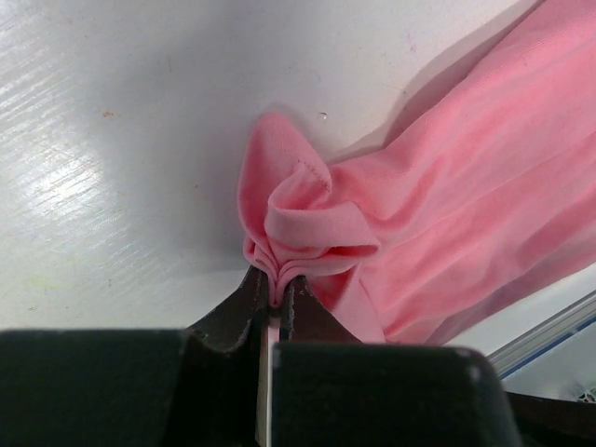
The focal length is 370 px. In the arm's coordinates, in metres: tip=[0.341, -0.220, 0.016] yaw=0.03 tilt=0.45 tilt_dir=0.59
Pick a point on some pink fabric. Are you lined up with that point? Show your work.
Pink fabric: pixel (423, 233)
Where the gripper would land: (276, 258)
Offset right in the image ≈ 0.073 m
Offset up in the image ≈ -0.004 m
Image right, in the arm's axes = (cos(yaw), sin(yaw)) = (cos(0.03), sin(0.03)) = (1.000, 0.030)
Image up, in the arm's axes = (-sin(yaw), cos(yaw)) = (-0.030, 1.000)
Move = offset right × image right + offset up × image up = 0.073 × (1.000, 0.030) + (-0.004) × (-0.030, 1.000) = (0.073, -0.002) m
New position = tip + move = (0.341, -0.220) + (0.073, -0.002) = (0.414, -0.222) m
Length of the move = √(0.073² + (-0.002)²) = 0.073 m
Lined up (within 0.02 m)? 0.073 ≥ 0.02, so no
